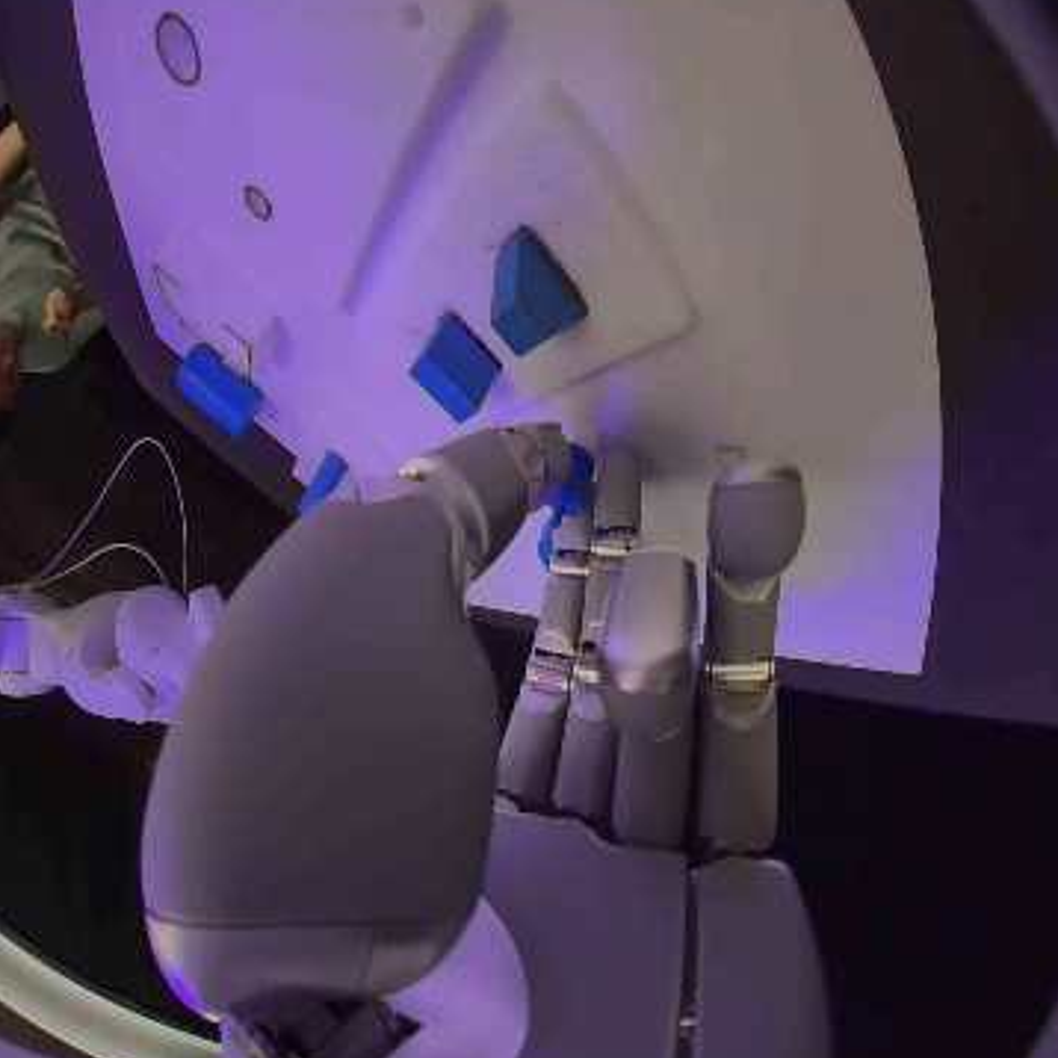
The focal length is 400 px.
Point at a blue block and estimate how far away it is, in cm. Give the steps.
Position in the image: (533, 297)
Opposite edges: (500, 254), (554, 335)
Size in pixels = sqrt((554 - 500)^2 + (335 - 254)^2) = 97 px
Physical size: about 2.0 cm
Depth = focal length * physical size / size in pixels = 400 * 2.0 / 97 = 8.2 cm
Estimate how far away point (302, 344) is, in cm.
18.2
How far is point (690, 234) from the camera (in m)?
0.066
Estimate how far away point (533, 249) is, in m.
0.079
